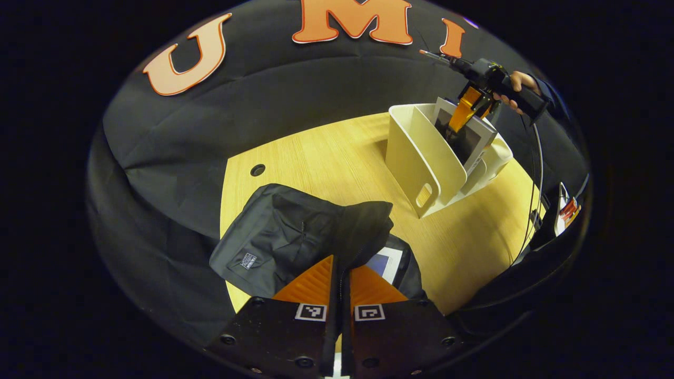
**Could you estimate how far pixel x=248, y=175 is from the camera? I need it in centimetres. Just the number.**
53.5

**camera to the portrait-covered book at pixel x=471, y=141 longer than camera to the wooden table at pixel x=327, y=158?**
No

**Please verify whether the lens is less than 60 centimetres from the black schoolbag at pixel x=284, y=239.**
Yes

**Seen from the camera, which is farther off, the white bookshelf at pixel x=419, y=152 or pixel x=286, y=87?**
pixel x=286, y=87

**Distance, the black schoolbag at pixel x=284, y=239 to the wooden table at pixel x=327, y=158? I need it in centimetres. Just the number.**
32.6

